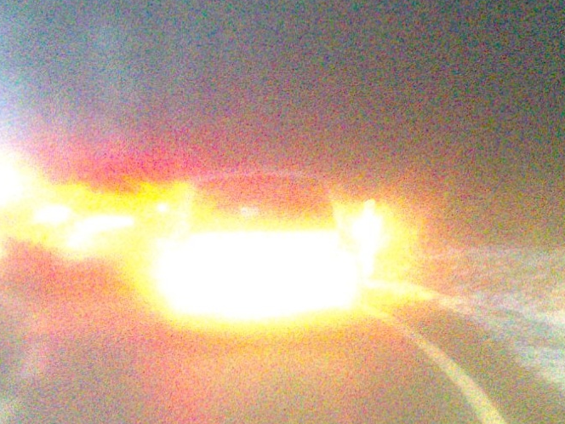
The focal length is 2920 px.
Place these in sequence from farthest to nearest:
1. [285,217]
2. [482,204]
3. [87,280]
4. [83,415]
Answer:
[482,204]
[87,280]
[285,217]
[83,415]

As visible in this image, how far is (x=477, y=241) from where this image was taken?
4296 centimetres

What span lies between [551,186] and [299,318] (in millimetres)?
19412

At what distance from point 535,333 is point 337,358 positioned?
1.99 metres

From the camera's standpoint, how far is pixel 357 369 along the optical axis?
2221 centimetres

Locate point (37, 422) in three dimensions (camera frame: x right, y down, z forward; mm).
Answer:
(-1434, 1230, 17114)

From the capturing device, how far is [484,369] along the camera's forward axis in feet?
65.8

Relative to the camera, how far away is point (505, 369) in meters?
19.6

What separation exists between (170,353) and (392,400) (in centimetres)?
483

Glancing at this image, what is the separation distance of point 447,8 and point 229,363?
22789 millimetres

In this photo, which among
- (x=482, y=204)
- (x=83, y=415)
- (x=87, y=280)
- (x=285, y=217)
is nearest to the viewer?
(x=83, y=415)

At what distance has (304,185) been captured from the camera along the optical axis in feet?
74.9

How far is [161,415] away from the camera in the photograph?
55.8 feet

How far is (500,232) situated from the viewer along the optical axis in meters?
42.7

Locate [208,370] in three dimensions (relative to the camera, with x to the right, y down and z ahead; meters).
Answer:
(-0.56, 1.19, 22.06)

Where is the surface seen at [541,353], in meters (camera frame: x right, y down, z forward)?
(1.89, 1.02, 21.25)

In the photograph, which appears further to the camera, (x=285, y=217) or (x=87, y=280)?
(x=87, y=280)

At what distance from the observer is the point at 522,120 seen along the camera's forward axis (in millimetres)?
44748

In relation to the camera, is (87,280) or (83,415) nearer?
(83,415)

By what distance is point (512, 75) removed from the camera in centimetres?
4363

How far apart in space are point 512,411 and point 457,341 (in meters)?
5.82

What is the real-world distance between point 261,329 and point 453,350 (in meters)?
1.48
